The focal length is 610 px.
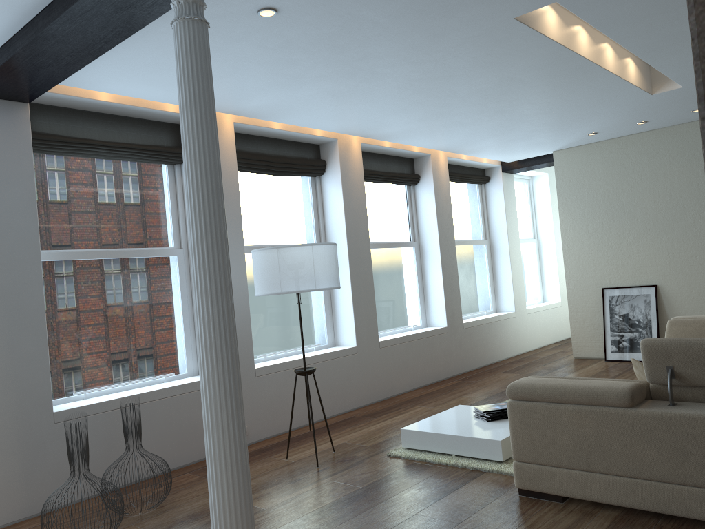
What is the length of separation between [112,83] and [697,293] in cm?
709

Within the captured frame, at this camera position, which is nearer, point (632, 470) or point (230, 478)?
point (230, 478)

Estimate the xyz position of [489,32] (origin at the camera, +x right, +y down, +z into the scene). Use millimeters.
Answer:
(925, -1565, 4112)

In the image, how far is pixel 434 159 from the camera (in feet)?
27.1

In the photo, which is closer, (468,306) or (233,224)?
(233,224)

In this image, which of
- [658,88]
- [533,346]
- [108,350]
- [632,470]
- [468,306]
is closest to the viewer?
[632,470]

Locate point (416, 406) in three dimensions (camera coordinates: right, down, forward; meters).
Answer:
(0.69, 1.52, 6.58)

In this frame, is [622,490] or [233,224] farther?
[233,224]

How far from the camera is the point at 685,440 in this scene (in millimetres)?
3119

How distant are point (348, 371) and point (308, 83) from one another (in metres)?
3.19

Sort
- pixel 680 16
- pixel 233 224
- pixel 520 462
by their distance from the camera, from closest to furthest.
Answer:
pixel 520 462, pixel 680 16, pixel 233 224

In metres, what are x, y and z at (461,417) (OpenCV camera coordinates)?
(0.92, 1.28, 5.13)

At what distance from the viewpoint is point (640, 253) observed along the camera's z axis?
8.09 metres

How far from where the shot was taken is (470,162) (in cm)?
916

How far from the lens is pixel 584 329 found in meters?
8.63

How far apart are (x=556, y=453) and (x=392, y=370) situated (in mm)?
3711

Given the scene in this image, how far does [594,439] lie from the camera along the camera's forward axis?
3.43 meters

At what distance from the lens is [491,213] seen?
9.83m

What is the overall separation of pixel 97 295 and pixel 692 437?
4.30m

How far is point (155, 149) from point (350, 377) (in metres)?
3.12

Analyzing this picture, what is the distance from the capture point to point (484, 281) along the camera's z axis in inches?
380

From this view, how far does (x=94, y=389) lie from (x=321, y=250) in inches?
83.7

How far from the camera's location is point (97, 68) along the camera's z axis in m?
4.12
